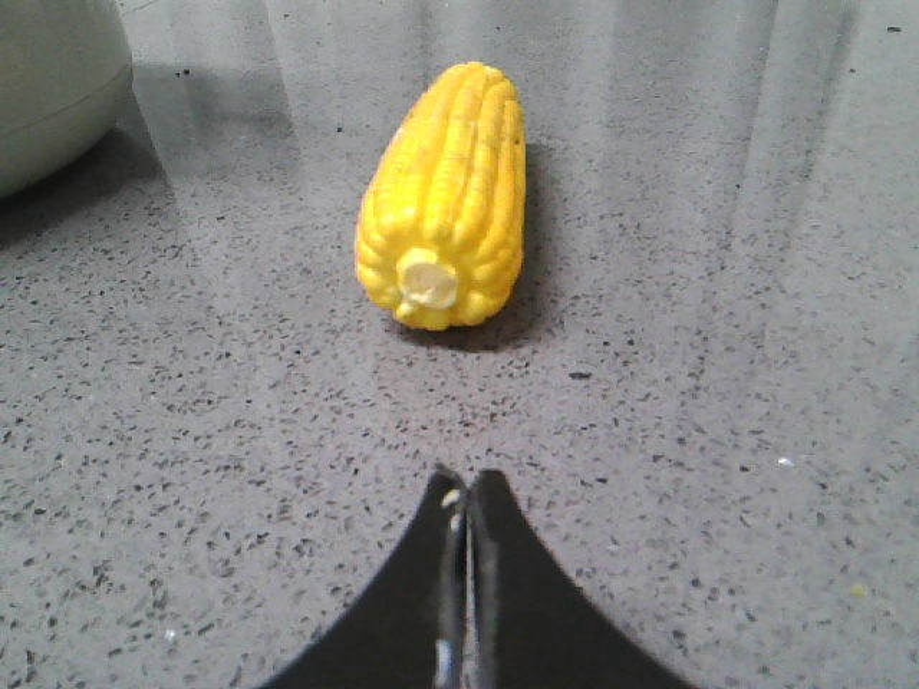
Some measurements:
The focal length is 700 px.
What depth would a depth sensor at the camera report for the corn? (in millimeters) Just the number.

198

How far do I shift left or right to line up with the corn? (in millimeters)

left 5

